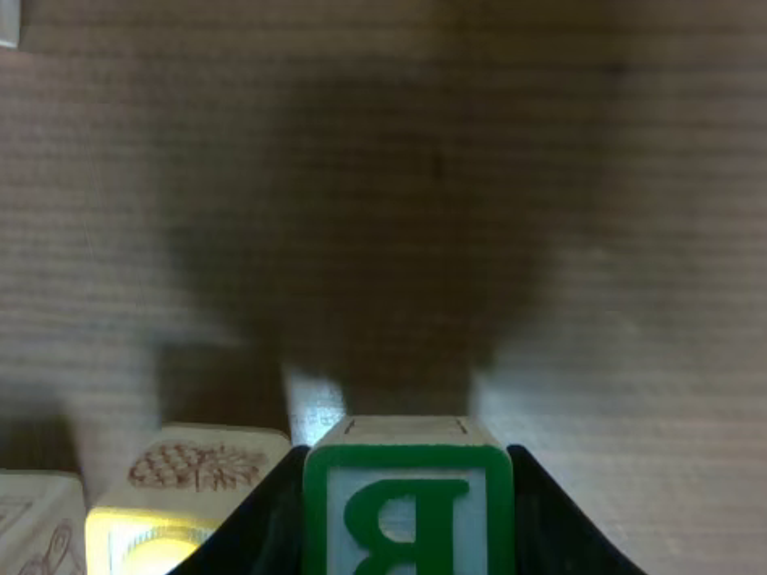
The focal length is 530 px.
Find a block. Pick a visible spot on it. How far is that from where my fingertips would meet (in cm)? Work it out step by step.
Where the fingertips would meet: pixel (393, 478), depth ≈ 9.5 cm
Block: pixel (406, 475), depth ≈ 7.3 cm
Ahead = object depth − fingertip depth = 7.3 − 9.5 = -2.2 cm
Right of the fingertips ≈ 0.2 cm
Down from the fingertips ≈ -0.8 cm
Straight-line distance = √(ahead² + right² + down²) = √((-2.2)² + 0.2² + (-0.8)²) = 2.3 cm
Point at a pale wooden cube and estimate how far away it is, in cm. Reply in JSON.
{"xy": [203, 464], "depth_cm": 10.1}
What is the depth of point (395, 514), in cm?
7.3
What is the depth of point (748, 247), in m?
0.106
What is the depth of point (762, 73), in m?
0.098
